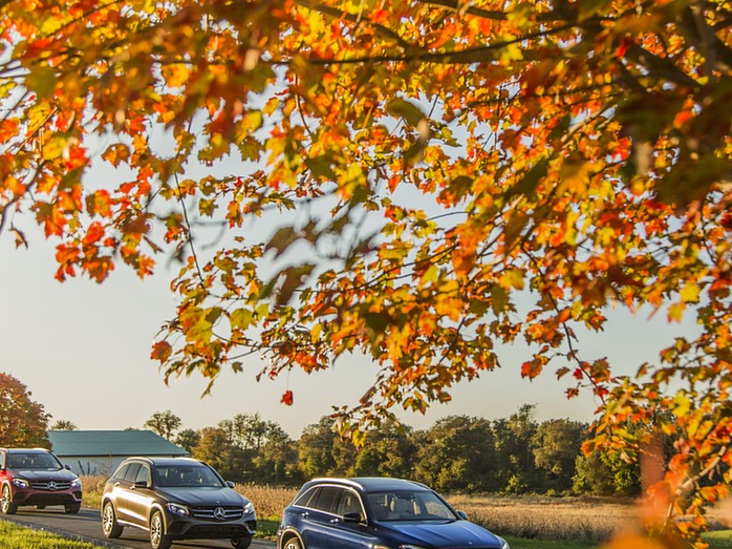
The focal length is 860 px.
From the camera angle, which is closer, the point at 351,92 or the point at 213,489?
the point at 351,92

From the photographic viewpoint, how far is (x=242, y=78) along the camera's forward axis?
289 cm

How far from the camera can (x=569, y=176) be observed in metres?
2.99

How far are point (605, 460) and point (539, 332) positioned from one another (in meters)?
1.26

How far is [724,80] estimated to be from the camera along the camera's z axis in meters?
2.55

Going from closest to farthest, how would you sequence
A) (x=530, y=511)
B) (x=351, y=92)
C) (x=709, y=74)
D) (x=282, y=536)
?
(x=709, y=74) → (x=351, y=92) → (x=282, y=536) → (x=530, y=511)

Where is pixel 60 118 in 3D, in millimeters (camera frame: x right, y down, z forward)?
(-1701, -868, 4748)

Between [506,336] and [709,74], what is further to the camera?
[506,336]

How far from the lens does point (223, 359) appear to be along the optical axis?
5.54 metres

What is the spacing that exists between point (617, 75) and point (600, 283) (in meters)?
1.37

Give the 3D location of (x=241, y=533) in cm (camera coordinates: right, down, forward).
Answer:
(-241, 503, 1636)

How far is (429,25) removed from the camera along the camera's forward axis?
21.8ft

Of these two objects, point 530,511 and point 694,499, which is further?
point 530,511

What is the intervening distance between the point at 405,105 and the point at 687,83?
56.0 inches

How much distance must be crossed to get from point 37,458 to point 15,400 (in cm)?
3861

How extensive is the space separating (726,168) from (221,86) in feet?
5.10

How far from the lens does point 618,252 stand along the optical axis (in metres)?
5.15

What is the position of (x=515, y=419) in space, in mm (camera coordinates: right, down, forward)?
(8803, 8549, 50563)

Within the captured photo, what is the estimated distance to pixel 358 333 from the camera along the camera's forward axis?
495 centimetres

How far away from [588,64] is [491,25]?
222cm

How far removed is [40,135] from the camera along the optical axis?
18.9ft

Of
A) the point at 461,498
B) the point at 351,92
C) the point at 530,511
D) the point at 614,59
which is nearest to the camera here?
the point at 614,59

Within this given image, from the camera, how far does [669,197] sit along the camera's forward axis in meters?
2.70
